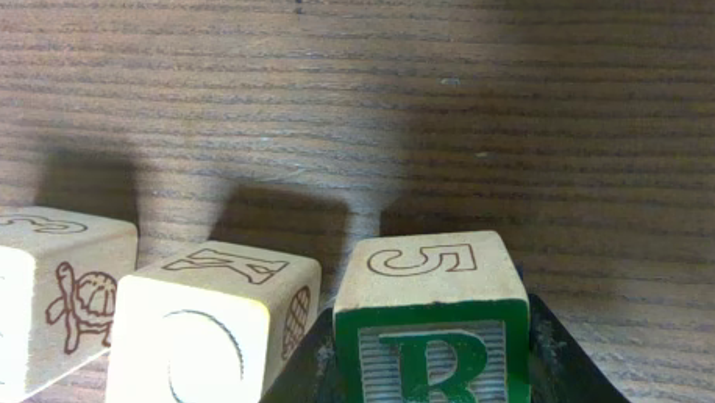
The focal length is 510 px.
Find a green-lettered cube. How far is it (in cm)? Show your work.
Position in the image: (431, 313)
Edge pixels: (336, 342), (527, 338)
Size in pixels = sqrt((527 - 336)**2 + (342 - 338)**2) = 191 px
Actual size ~ 2.9 cm
Depth = focal length * actual size / size in pixels = 510 * 2.9 / 191 = 7.7 cm
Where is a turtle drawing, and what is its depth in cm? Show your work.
Position in the image: (85, 305)
Edge pixels: (74, 350), (85, 274)
Size in pixels = sqrt((85 - 74)**2 + (350 - 274)**2) = 77 px
Actual size ~ 1.6 cm
Depth = focal length * actual size / size in pixels = 510 * 1.6 / 77 = 10.6 cm
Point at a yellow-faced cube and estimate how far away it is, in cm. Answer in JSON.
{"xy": [220, 306], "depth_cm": 8.9}
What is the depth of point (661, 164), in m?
0.107
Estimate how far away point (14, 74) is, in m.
0.124
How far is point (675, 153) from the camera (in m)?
0.107
